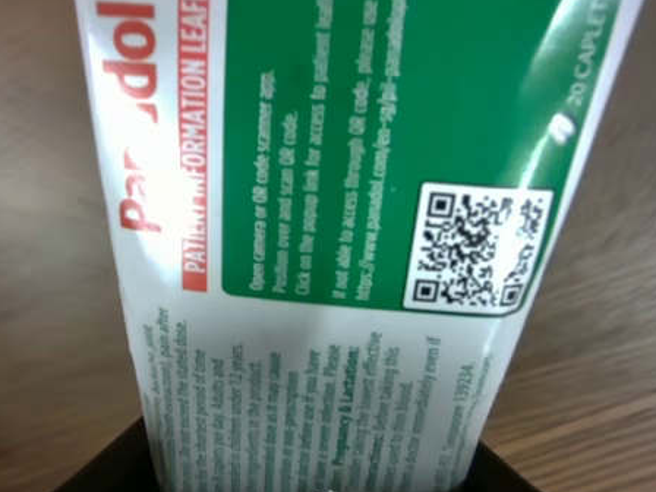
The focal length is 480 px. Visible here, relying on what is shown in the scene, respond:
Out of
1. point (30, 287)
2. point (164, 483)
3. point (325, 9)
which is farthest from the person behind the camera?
point (30, 287)

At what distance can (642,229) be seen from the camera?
121 millimetres

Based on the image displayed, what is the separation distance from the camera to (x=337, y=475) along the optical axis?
65 mm

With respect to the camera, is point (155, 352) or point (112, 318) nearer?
point (155, 352)

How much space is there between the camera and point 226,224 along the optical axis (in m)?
0.053

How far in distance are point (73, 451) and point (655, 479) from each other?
179mm

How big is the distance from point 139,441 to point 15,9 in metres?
0.098

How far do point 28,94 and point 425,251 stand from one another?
10.5cm

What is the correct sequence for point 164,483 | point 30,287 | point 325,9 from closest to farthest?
point 325,9 < point 164,483 < point 30,287

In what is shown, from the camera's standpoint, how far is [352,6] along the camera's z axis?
0.045 m

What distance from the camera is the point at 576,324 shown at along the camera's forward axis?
0.130m

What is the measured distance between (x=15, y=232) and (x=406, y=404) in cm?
11.2

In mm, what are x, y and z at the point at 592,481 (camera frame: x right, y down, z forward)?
(81, 72, 148)

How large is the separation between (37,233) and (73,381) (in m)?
0.046

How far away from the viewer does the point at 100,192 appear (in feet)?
0.383

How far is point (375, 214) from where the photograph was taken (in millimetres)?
52

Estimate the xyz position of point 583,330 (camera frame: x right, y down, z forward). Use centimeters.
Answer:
(6.9, 2.3, 13.1)

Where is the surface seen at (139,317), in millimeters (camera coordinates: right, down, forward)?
(-24, 9, 58)

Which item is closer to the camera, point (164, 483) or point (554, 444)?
point (164, 483)

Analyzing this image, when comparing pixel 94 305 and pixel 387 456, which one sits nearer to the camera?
pixel 387 456

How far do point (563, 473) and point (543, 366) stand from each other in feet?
0.131

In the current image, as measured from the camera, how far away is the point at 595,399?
0.138 metres

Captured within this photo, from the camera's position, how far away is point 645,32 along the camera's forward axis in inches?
4.19
